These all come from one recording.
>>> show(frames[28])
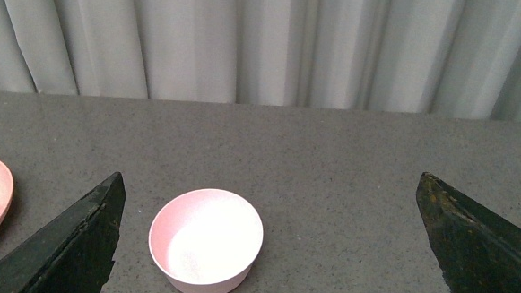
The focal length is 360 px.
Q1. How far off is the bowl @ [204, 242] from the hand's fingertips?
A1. About 357mm.

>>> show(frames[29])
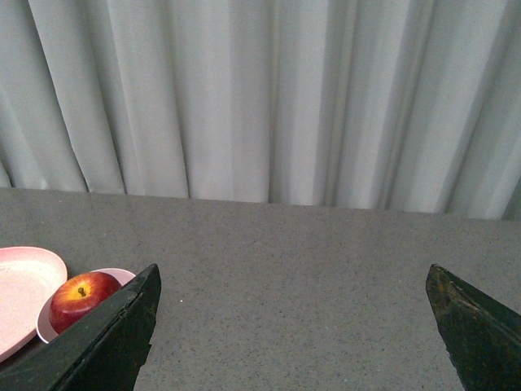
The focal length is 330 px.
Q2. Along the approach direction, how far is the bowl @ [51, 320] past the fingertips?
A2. About 161mm.

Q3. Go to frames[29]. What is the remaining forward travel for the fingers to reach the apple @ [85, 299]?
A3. About 175mm.

